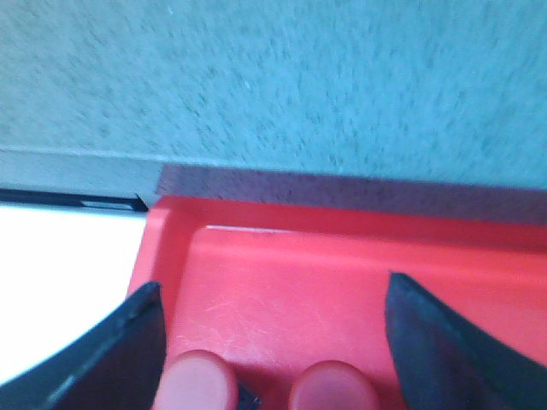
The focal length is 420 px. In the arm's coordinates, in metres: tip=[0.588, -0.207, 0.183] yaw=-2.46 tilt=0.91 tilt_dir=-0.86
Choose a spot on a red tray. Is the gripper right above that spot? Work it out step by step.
Red tray: pixel (276, 288)
Spot straight below the gripper: (295, 388)
Offset right in the picture ~ -0.010 m
Offset up in the picture ~ 0.061 m
Picture right, in the arm's axes = (cos(yaw), sin(yaw)) = (cos(-2.46), sin(-2.46)) = (-0.777, -0.630)
Picture up, in the arm's axes = (-sin(yaw), cos(yaw)) = (0.630, -0.777)
Move = offset right * picture right + offset up * picture up = -0.010 * (-0.777, -0.630) + 0.061 * (0.630, -0.777) = (0.046, -0.041) m
Target = tip + move = (0.588, -0.207) + (0.046, -0.041) = (0.634, -0.248) m
Distance to move = sqrt(0.046**2 + (-0.041)**2) = 0.062 m
Lined up (within 0.02 m)? 0.062 >= 0.02, so no
